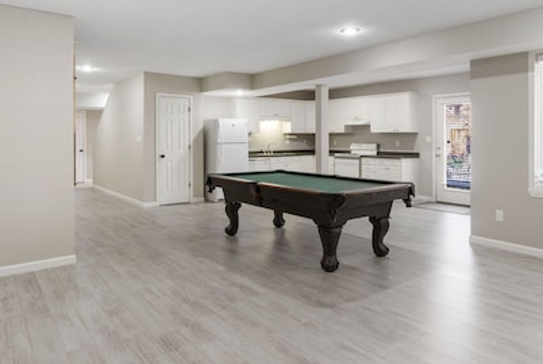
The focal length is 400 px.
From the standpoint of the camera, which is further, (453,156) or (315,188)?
(453,156)

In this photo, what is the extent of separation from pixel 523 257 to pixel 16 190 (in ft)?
16.9

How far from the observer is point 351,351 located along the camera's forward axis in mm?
2464

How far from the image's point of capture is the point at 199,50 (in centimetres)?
553

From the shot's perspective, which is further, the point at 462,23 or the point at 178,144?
the point at 178,144

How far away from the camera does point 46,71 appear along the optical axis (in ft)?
12.8

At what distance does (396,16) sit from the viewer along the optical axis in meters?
3.87

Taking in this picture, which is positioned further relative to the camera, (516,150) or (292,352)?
(516,150)

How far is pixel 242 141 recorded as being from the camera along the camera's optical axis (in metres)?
7.89

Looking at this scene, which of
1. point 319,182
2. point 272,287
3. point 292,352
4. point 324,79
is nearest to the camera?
point 292,352

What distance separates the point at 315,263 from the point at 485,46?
2.86 metres

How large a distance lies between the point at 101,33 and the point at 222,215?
3.36 metres

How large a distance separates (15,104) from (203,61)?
3.09 metres

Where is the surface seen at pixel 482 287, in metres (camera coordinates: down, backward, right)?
(0.88, -3.42, 1.79)

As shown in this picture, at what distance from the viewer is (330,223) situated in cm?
375

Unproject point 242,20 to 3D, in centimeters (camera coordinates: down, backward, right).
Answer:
(-173, -412, -31)

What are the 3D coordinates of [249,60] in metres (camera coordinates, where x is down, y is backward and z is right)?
(-1.94, -6.13, -0.35)

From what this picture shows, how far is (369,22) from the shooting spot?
4.08 meters

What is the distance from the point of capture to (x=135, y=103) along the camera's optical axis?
7.78m

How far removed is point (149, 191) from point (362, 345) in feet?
19.3

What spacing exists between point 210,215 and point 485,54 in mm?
4668

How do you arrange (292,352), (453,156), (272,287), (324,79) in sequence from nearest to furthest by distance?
1. (292,352)
2. (272,287)
3. (324,79)
4. (453,156)

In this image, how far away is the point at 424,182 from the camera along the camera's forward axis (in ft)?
26.1
